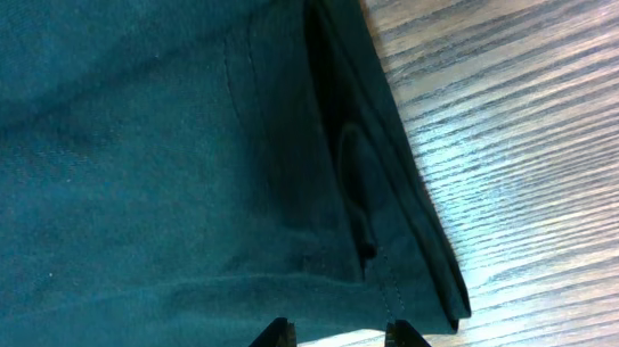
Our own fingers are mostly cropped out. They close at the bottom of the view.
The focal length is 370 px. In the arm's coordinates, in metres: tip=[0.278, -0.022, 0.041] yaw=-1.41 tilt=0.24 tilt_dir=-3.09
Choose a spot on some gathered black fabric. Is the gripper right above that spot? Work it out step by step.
Gathered black fabric: at (203, 204)
Where the gripper would land: (342, 224)
Error right in the picture ~ -0.049 m
Error up in the picture ~ 0.007 m
Picture right, in the arm's axes = (cos(yaw), sin(yaw)) = (cos(-1.41), sin(-1.41)) = (0.160, -0.987)
Picture up, in the arm's axes = (-sin(yaw), cos(yaw)) = (0.987, 0.160)
Move = error right * picture right + error up * picture up = -0.049 * (0.160, -0.987) + 0.007 * (0.987, 0.160) = (-0.001, 0.049) m
Goal = tip + move = (0.278, -0.022) + (-0.001, 0.049) = (0.277, 0.027) m
Distance to move = sqrt((-0.001)**2 + 0.049**2) = 0.049 m
Lined up (within 0.02 m)? 0.049 >= 0.02, so no
